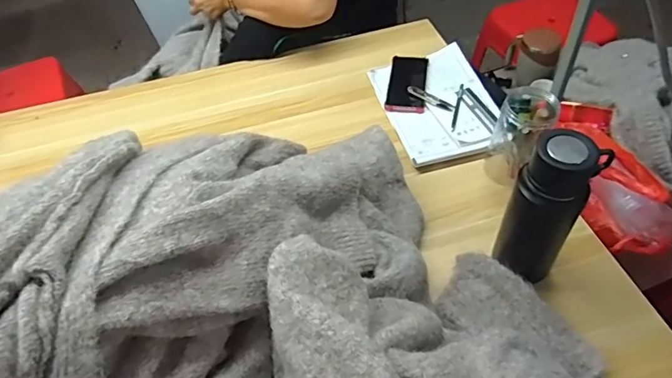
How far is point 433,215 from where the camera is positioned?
2.581ft

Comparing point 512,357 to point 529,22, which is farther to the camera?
point 529,22

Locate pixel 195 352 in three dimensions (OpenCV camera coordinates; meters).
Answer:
(-0.160, 0.186, 0.542)

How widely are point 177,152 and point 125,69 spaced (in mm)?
1776

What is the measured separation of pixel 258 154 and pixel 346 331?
384mm

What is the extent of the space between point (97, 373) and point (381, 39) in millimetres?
856

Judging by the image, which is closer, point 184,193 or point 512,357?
point 512,357

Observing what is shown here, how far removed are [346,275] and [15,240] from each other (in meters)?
0.344

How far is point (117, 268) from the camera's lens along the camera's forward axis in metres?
0.484

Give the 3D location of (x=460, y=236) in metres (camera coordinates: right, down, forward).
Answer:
(0.198, 0.076, 0.754)

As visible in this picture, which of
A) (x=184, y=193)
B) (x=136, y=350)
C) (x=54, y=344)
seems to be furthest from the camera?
(x=184, y=193)

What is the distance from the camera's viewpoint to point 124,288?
1.613 feet

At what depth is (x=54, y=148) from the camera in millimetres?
935

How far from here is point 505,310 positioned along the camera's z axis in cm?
66.4

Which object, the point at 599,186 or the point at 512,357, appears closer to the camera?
the point at 512,357

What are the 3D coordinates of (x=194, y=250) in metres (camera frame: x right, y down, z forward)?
(-0.157, 0.067, 0.525)

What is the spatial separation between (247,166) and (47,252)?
1.018 ft

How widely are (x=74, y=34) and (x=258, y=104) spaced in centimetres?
180.6

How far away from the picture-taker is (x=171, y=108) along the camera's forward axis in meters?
0.983

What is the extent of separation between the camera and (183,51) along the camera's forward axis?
118.4cm

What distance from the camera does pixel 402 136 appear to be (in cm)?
89.5

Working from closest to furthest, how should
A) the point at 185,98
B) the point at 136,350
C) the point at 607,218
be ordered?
the point at 136,350, the point at 607,218, the point at 185,98

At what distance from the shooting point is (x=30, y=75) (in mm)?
1409
